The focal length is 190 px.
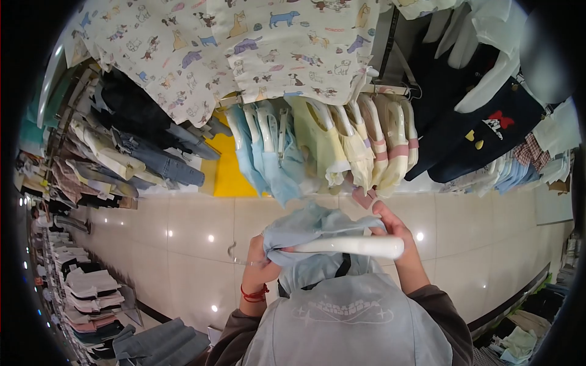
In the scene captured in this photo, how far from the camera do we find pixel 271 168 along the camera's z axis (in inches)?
19.98

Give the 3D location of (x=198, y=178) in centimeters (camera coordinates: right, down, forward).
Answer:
(-40.1, -5.1, 67.2)

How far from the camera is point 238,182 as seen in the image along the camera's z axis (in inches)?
54.19

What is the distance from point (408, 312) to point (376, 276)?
10.4 cm

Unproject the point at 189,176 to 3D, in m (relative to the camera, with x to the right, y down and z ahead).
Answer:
(-0.421, -0.057, 0.628)

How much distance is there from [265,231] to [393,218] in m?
0.218

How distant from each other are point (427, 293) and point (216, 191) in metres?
1.445

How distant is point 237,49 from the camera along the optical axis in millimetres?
171

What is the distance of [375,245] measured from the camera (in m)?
0.262

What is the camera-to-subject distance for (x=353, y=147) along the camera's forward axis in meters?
0.470

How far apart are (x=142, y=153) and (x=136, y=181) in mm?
702

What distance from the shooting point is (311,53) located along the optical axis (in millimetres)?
186

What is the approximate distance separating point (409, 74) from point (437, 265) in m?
1.478

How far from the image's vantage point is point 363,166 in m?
0.487

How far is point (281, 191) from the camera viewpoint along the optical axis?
1.948ft

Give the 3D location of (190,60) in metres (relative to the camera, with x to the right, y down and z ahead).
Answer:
(-0.154, -0.185, 0.183)

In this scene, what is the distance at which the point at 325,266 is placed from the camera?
437mm
